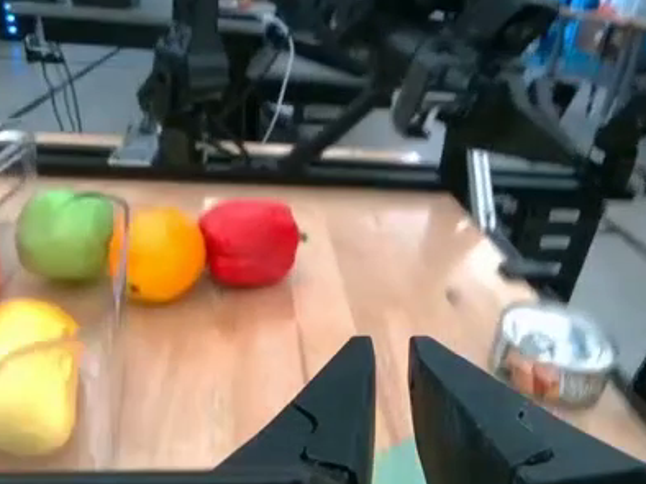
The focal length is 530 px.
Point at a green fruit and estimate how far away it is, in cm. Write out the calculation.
Pixel: (64, 228)
Opposite edges: (16, 227), (109, 243)
Apparent size = sqrt((109 - 16)^2 + (243 - 227)^2) = 94 px
True size ≈ 7.1 cm
Distance from the camera = focal length * true size / apparent size = 530 * 7.1 / 94 = 40.0 cm
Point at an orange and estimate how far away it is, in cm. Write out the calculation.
Pixel: (166, 242)
Opposite edges: (165, 207), (165, 301)
Apparent size = 301 - 207 = 94 px
True size ≈ 7.4 cm
Distance from the camera = focal length * true size / apparent size = 530 * 7.4 / 94 = 41.7 cm
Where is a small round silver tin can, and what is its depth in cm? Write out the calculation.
Pixel: (553, 360)
Opposite edges: (497, 328), (607, 379)
Apparent size = sqrt((607 - 497)^2 + (379 - 328)^2) = 121 px
True size ≈ 8.2 cm
Distance from the camera = focal length * true size / apparent size = 530 * 8.2 / 121 = 35.9 cm
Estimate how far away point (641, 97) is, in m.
0.71
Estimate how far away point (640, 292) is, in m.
2.40
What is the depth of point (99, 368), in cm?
34.8
